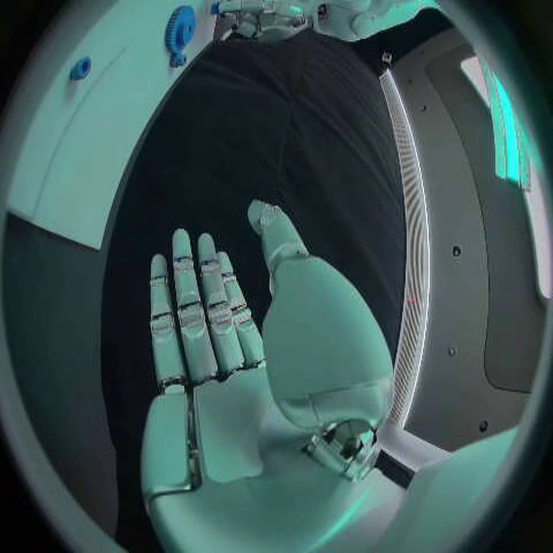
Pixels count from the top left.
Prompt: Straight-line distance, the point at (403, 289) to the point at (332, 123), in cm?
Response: About 119 cm

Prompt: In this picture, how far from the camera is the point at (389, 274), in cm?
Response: About 94 cm

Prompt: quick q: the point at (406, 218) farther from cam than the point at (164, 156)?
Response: Yes

